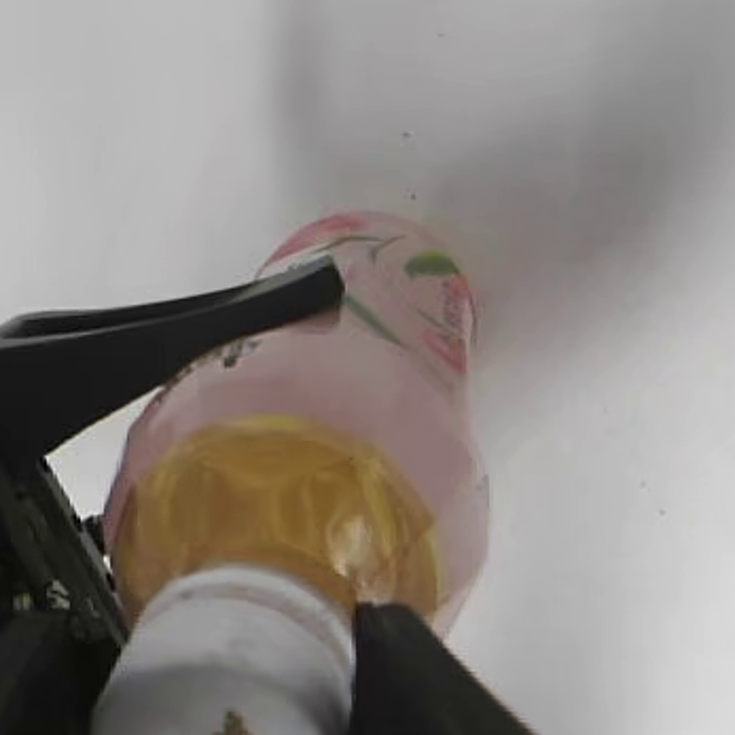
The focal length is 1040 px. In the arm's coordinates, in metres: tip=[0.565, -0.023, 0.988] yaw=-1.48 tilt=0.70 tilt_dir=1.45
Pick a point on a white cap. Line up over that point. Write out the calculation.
White cap: at (221, 719)
Where the gripper would land: (208, 687)
Offset right in the picture ≈ 0.006 m
Offset up in the picture ≈ 0.000 m
Picture right, in the arm's axes = (cos(yaw), sin(yaw)) = (cos(-1.48), sin(-1.48)) = (0.091, -0.996)
Picture up, in the arm's axes = (-sin(yaw), cos(yaw)) = (0.996, 0.091)
Move = offset right × picture right + offset up × picture up = 0.006 × (0.091, -0.996) + 0.000 × (0.996, 0.091) = (0.001, -0.006) m
Goal = tip + move = (0.565, -0.023) + (0.001, -0.006) = (0.566, -0.029) m
Distance to move = √(0.001² + (-0.006)²) = 0.006 m
Lined up before moving (within 0.02 m)? 0.006 < 0.02, so yes
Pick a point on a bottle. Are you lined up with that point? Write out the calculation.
Bottle: at (301, 481)
Where the gripper would land: (208, 687)
Offset right in the picture ≈ -0.008 m, ignoring height (the point only appears right of the landing spot because of the viewpoint)
Offset up in the picture ≈ 0.016 m
Picture right, in the arm's axes = (cos(yaw), sin(yaw)) = (cos(-1.48), sin(-1.48)) = (0.091, -0.996)
Picture up, in the arm's axes = (-sin(yaw), cos(yaw)) = (0.996, 0.091)
Move = offset right × picture right + offset up × picture up = -0.008 × (0.091, -0.996) + 0.016 × (0.996, 0.091) = (0.015, 0.009) m
Goal = tip + move = (0.565, -0.023) + (0.015, 0.009) = (0.580, -0.014) m
Distance to move = √(0.015² + 0.009²) = 0.017 m
Lined up (within 0.02 m)? 0.017 < 0.02, so yes
